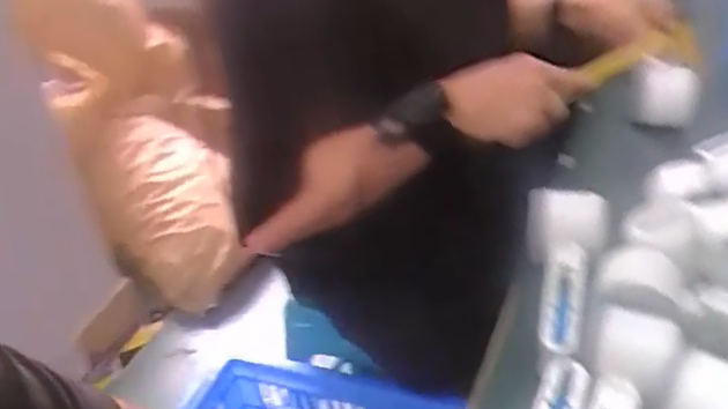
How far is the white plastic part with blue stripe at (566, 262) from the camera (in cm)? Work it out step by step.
Endpoints: (571, 190), (562, 354)
Actual size ≈ 11.8 cm
Size in the image = √((571 − 562)² + (354 − 190)²) = 164 px
Focal length ≈ 720 px
Distance = focal length × actual size ÷ size in the image = 720 × 11.8 ÷ 164 = 51.8 cm
